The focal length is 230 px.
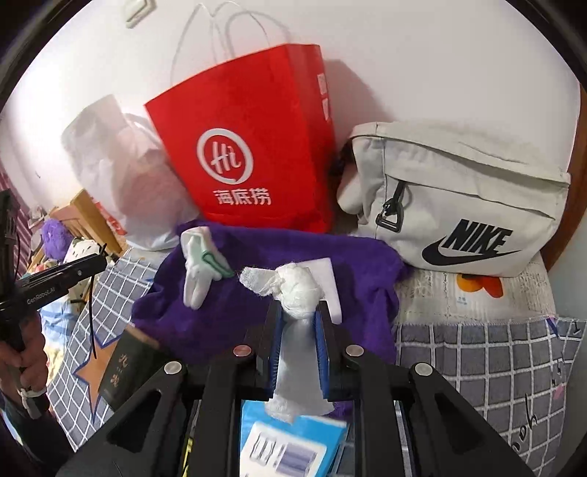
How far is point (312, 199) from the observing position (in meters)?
0.28

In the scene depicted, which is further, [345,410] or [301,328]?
[345,410]

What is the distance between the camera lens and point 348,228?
34.6 cm

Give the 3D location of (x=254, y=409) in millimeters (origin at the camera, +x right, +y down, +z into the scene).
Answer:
(-37, 134, 154)

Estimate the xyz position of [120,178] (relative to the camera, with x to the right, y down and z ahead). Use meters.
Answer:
(-0.285, -0.114, 0.266)

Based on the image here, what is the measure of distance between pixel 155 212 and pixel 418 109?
0.45m

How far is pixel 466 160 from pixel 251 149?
24.3 centimetres

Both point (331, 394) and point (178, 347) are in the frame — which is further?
point (178, 347)

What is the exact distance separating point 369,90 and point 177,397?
0.36 metres

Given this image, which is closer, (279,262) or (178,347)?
(178,347)

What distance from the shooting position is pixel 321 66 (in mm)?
215

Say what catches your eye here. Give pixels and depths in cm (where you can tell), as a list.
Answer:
- white sponge block (326, 283)
- red paper bag (252, 146): 23.9 cm
- dark green book (124, 367): 18.7 cm
- purple towel (256, 263)
- grey Nike bag (462, 197): 19.0 cm
- crumpled white tissue wad (295, 290): 12.1 cm

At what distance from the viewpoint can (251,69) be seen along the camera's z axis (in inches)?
6.62

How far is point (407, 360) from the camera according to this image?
203 mm

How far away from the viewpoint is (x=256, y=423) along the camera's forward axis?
0.476ft

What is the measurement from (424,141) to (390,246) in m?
0.13

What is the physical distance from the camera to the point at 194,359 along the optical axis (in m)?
0.23

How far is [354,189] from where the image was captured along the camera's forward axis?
0.912 ft
